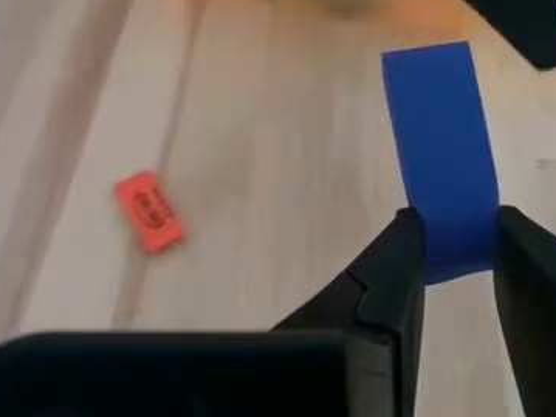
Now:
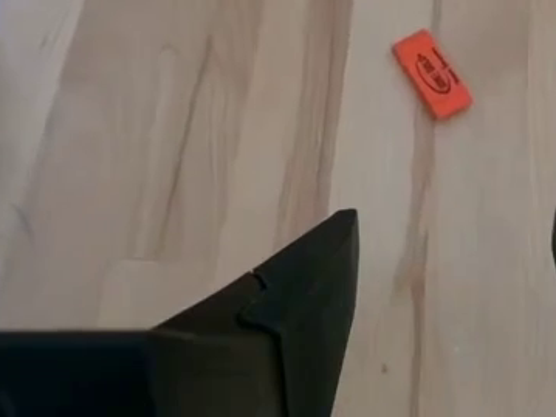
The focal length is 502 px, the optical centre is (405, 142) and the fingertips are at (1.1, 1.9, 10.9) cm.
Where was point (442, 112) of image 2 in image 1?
[153, 244]
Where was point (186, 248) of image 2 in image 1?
out of view
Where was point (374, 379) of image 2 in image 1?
out of view
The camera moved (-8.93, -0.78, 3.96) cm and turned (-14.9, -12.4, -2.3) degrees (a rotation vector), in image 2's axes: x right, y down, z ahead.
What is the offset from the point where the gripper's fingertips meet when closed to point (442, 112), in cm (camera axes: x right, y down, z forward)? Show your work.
Match in image 1: (153, 244)
Lens distortion: small
Corrected for the turn = (153, 244) rotated by (14.9, 12.4, 2.3) degrees = (280, 102)
Parallax in x = 280 - 442 = -162 px
Pixels from centre = 280 - 405 = -125 px
Depth = (focal length * move right - pixels from centre * move ahead) / parallax = (502 * (-8.93) - (-125) * 3.96) / (-162) = (-4482.86 - (-495)) / (-162) = -3987.86 / (-162) = 24.6 cm
Right of the camera = (x - centre x) * depth / focal length = (442 - 405) * 24.6 / 502 = 1.8 cm
Down from the camera = (y - centre y) * depth / focal length = (112 - 142) * 24.6 / 502 = -1.5 cm
Offset = (right, down, depth) - fingertips = (1.8, -1.5, 24.6) - (1.1, 1.9, 10.9) = (0.7, -3.4, 13.7) cm
Between the fingers? no
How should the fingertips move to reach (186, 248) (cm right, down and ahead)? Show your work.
Match in image 1: out of view, so can't triangulate
Depth: about 22.3 cm
Right of the camera = (x - centre x) * depth / focal length = (186 - 405) * 22.3 / 502 = -9.7 cm
Down from the camera = (y - centre y) * depth / focal length = (248 - 142) * 22.3 / 502 = 4.7 cm
Offset = (right, down, depth) - fingertips = (-9.7, 4.7, 22.3) - (1.1, 1.9, 10.9) = (-10.8, 2.8, 11.4) cm
Between the fingers? no
